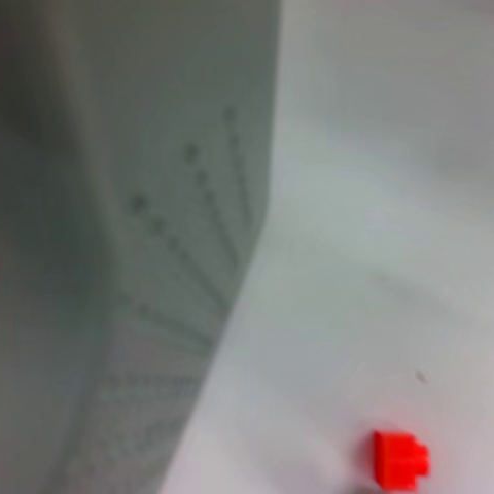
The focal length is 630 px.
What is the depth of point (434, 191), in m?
0.201
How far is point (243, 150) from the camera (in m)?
0.116
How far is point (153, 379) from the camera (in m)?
0.114
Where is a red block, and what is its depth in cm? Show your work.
Location: (398, 459)
Edges: (373, 461), (430, 461)
Apparent size = 430 - 373 = 57 px
Real size: about 1.6 cm
Depth = focal length * real size / apparent size = 630 * 1.6 / 57 = 17.7 cm
